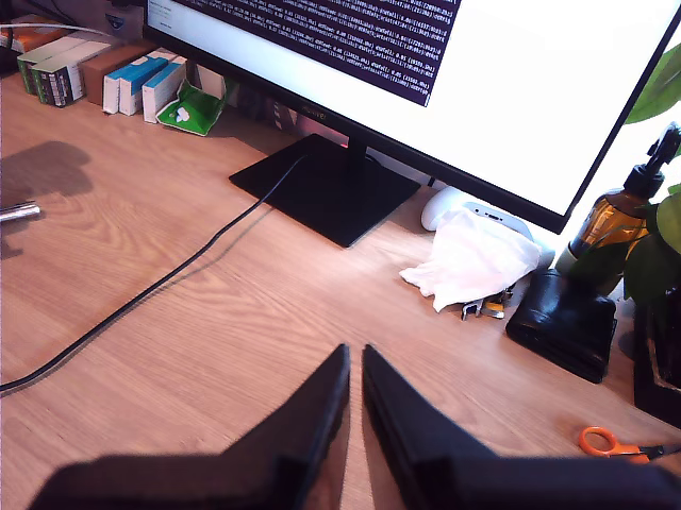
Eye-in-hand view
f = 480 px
Input: Distance of pixel (536, 369) from the lens?
Output: Depth: 17.9 inches.
Input: Compared with pixel (312, 69), is pixel (416, 201) closer to the camera? Reply YES or NO.
Output: NO.
Input: What distance separates pixel (320, 53) from the camera?
Output: Close to 19.2 inches.
Input: depth from camera for pixel (332, 128)
Output: Depth: 20.3 inches.
Input: pixel (422, 180) vs pixel (99, 244), which is further away
Output: Pixel (422, 180) lies farther out.
Input: Say how far pixel (416, 201) is from pixel (332, 128).
Output: About 6.8 inches.
Input: How far off is pixel (536, 369) from pixel (422, 180)?
Output: 12.6 inches
